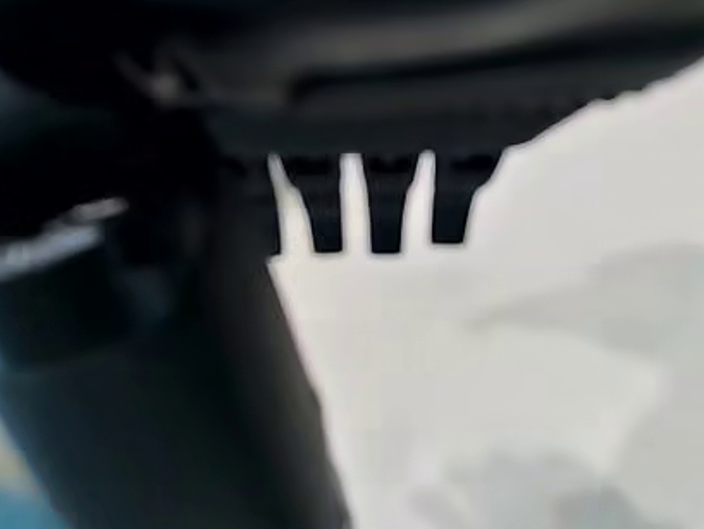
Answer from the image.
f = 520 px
**Question:** Checking: how far is the spot at pixel (x=164, y=317) from my camera right now (inches)?
**Answer:** Approximately 2.8 in

**Question:** does the camera sit more than 10 in from the spot at pixel (x=438, y=174)
**Answer:** No

**Question:** how far between the spot at pixel (x=438, y=174) and the spot at pixel (x=522, y=338)
Use inches.
**Answer:** Approximately 7.6 in

**Question:** Say which is more distant from the camera: the spot at pixel (x=80, y=502) or the spot at pixel (x=531, y=452).
**Answer:** The spot at pixel (x=531, y=452)

**Question:** Is the spot at pixel (x=434, y=428) nearer to the camera than the spot at pixel (x=257, y=376), or the other way round?
**Answer:** The spot at pixel (x=257, y=376)

**Question:** What depth would a depth sensor at the camera report for the spot at pixel (x=522, y=338) (inches)?
**Answer:** Approximately 10.9 in

